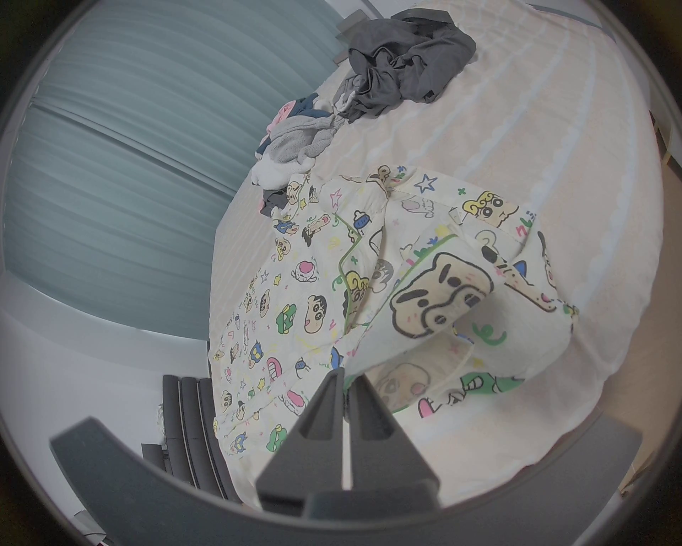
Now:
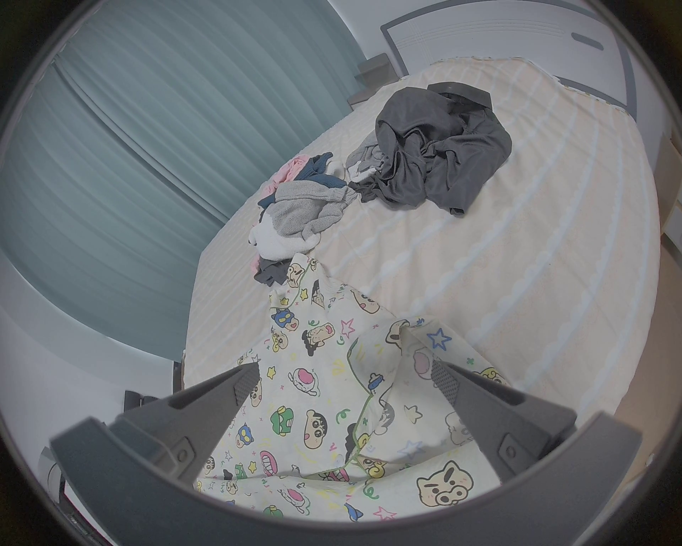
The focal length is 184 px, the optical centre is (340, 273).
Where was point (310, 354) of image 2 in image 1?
[309, 244]
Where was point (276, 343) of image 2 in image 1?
[280, 253]
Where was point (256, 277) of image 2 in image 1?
[262, 212]
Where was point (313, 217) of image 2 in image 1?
[306, 144]
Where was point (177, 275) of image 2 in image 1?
[198, 256]
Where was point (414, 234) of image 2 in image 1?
[395, 124]
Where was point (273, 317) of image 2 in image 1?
[276, 227]
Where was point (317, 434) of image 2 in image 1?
[317, 317]
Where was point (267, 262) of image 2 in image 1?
[269, 192]
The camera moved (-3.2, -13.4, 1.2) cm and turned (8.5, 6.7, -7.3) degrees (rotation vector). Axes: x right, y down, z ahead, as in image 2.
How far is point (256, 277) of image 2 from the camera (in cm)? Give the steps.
Match in image 1: (262, 212)
Lens distortion: too large to triangulate
Depth by eye ≈ 42.8 cm
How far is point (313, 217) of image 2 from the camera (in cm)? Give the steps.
Match in image 1: (306, 144)
Lens distortion: too large to triangulate
Depth by eye ≈ 41.6 cm
